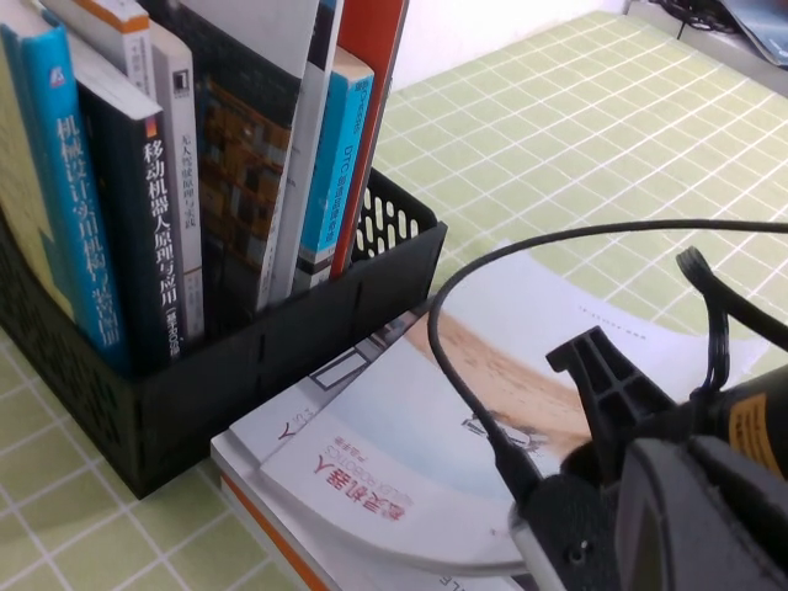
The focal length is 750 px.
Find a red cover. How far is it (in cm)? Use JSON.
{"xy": [371, 30], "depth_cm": 37.0}
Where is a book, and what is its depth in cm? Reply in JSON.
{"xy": [351, 74], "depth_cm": 36.3}
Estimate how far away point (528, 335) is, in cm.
53.1
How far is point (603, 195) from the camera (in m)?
0.74
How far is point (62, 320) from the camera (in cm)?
40.9
